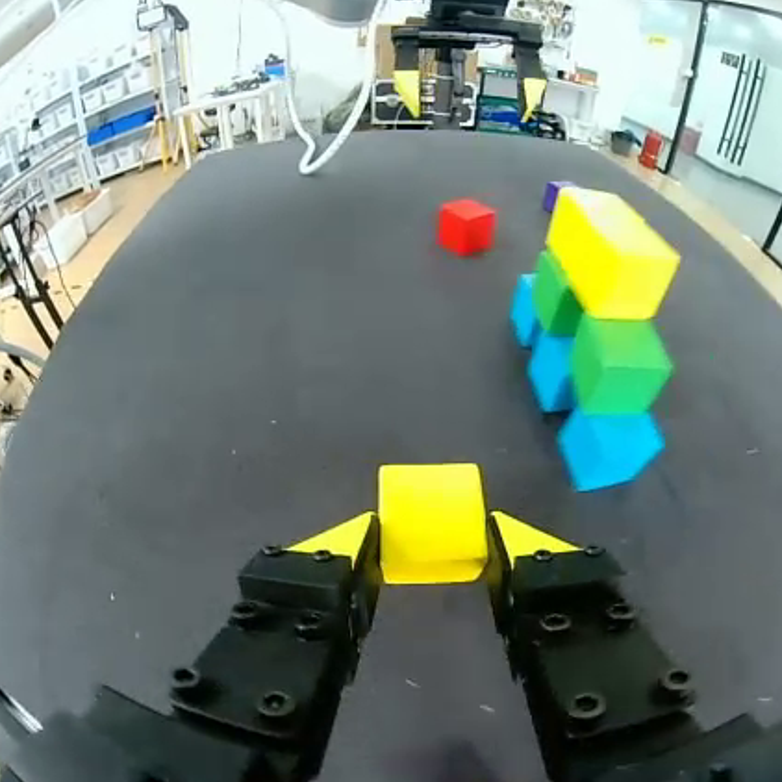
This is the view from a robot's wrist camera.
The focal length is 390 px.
- To drag the blue cube at (606, 449) away from the red cube at (466, 221), should I pull it leftward in the picture?
= no
- Which way do you tap the red cube at (466, 221), left or right in this view, to open the gap between it and the blue cube at (606, 449)?
= left
- Flicking between left and right images of a stereo camera here, which would appear to jump less: the blue cube at (606, 449) or the red cube at (466, 221)?
= the red cube
- To stretch a string straight from the camera to one object, which needs the longer string, the blue cube at (606, 449) or the red cube at (466, 221)?
= the red cube
